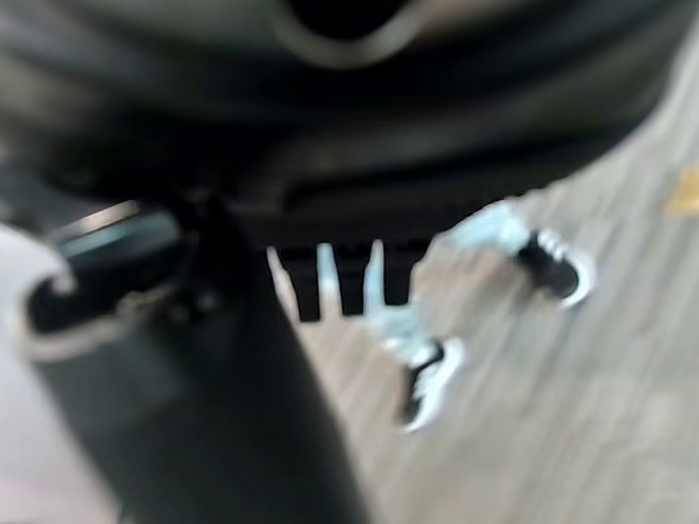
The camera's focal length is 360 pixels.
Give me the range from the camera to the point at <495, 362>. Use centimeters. about 85 centimeters
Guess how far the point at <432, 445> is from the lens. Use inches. about 35 inches
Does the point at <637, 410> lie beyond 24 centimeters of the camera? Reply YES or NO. YES
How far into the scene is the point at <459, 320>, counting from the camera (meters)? about 1.02 meters
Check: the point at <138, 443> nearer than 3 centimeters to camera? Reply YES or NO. NO
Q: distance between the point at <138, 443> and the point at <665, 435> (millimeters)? about 752 millimeters
